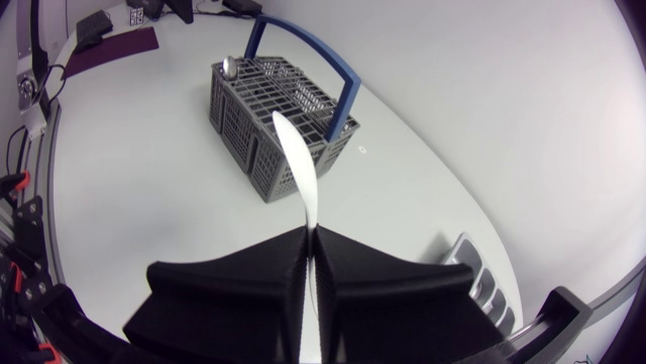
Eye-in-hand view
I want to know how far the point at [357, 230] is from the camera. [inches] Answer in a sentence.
The point at [357, 230] is at a depth of 14.5 inches.
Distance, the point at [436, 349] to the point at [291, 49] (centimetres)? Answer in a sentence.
From the point at [436, 349] to the point at [291, 49] it is 85.7 centimetres.
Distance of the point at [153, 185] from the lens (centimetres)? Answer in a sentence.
The point at [153, 185] appears at a camera distance of 28.6 centimetres.
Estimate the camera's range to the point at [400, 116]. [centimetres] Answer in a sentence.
In this image, the depth of the point at [400, 116] is roughly 70.2 centimetres.
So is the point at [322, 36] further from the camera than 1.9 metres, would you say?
No.
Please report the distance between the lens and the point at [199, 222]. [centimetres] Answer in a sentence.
Measured from the camera, the point at [199, 222] is 28.4 centimetres away.
